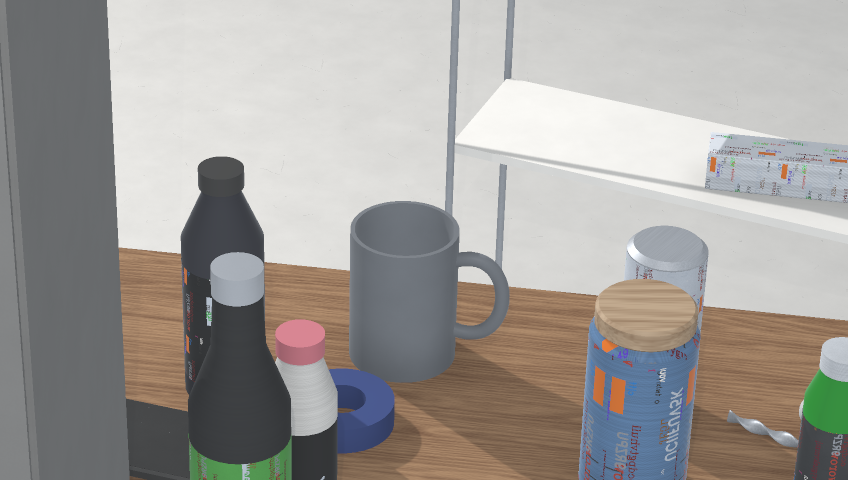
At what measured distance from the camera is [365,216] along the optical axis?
1.694 metres

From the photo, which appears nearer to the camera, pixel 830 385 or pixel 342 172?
pixel 830 385

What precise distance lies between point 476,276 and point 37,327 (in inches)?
70.83

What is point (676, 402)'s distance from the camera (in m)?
1.536

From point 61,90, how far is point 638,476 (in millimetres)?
510

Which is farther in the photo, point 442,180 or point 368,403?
point 442,180

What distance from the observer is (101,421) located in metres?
1.411

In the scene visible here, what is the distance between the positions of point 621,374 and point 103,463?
1.063 ft

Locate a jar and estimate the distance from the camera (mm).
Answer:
[639, 383], 1521 mm

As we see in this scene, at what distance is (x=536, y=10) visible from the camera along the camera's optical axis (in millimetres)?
3563

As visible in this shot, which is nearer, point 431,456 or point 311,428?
point 311,428

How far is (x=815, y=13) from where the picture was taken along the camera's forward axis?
3.577m

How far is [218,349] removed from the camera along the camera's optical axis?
140.5 centimetres

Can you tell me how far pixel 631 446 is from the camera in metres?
1.547

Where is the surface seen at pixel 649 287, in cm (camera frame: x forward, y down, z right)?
(154.8, 3.0, 14.1)

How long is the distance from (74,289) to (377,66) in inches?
84.06

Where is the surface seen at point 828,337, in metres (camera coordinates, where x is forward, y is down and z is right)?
(1.758, 0.069, 0.287)

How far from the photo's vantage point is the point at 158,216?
3.056 metres
